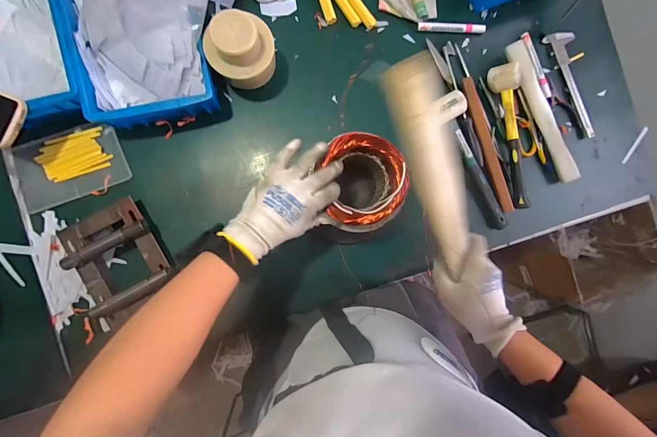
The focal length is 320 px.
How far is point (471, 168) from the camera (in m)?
0.590
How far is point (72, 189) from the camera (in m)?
0.555
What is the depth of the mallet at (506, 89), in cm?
61.4
